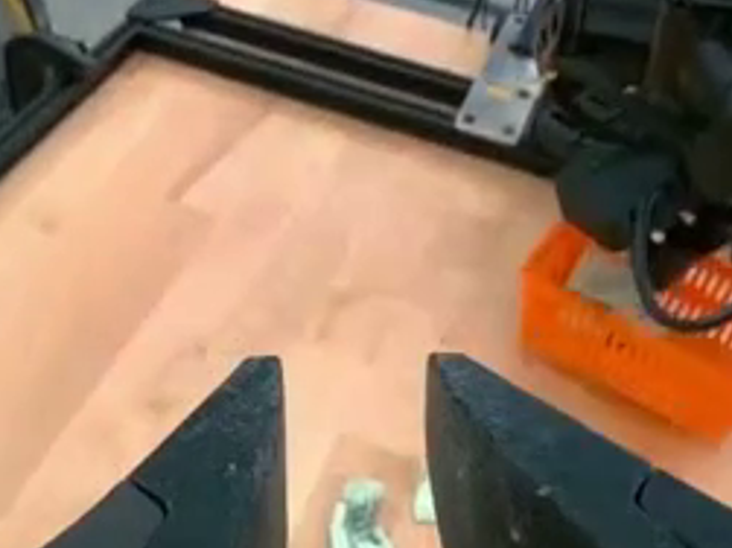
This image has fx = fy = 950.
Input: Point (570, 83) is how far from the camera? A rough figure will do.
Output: 68 cm
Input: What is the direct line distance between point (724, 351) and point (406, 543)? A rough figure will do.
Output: 24 cm
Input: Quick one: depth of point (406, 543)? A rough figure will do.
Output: 51 cm
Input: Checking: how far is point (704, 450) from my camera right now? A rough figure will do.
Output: 59 cm
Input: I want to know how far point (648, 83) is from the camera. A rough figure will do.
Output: 52 cm
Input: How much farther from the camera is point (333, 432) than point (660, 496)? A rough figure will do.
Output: 48 cm
